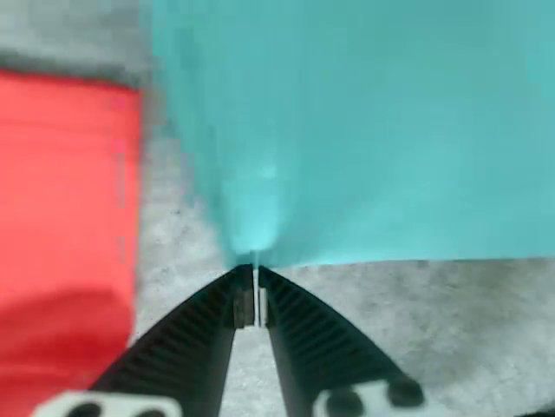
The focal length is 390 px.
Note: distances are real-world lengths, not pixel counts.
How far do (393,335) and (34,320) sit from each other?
5.84 inches

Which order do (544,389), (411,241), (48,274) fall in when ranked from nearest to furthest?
1. (48,274)
2. (411,241)
3. (544,389)

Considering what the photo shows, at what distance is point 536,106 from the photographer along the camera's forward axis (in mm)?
117

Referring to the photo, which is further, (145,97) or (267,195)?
(267,195)

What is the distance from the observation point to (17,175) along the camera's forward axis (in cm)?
9.6

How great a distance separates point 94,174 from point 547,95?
130 mm

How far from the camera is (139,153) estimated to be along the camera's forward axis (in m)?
0.102

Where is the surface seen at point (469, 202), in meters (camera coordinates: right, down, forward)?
(0.064, -0.002, 0.131)

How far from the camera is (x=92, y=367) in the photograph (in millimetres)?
125

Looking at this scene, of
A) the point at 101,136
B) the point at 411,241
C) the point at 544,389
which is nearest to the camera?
the point at 101,136

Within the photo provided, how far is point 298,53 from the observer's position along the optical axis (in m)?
0.097

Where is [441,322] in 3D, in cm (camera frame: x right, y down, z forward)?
(7.8, 5.3, 18.5)

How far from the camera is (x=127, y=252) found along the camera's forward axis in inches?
4.83

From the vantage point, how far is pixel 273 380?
0.196 metres

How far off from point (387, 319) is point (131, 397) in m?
0.129

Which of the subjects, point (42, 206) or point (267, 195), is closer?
point (42, 206)

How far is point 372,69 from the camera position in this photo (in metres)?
0.102

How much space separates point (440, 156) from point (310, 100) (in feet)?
0.149

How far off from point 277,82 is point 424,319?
0.439 feet

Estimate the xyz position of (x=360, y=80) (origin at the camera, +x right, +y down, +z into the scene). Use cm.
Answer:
(2.2, -3.4, 10.4)

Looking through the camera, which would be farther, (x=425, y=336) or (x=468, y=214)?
(x=425, y=336)

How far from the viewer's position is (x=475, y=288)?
172 millimetres
